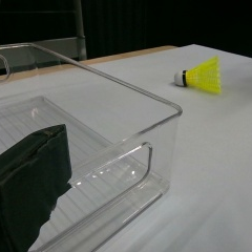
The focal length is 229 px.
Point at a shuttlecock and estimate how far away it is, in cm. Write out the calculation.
Position in the image: (203, 75)
Edge pixels: (175, 75), (220, 75)
Apparent size = 220 − 175 = 45 px
Real size ≈ 7.6 cm
Distance = focal length × real size / apparent size = 229 × 7.6 / 45 = 38.7 cm
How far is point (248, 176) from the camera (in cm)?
22.6
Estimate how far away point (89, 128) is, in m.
0.277
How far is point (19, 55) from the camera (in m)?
0.293
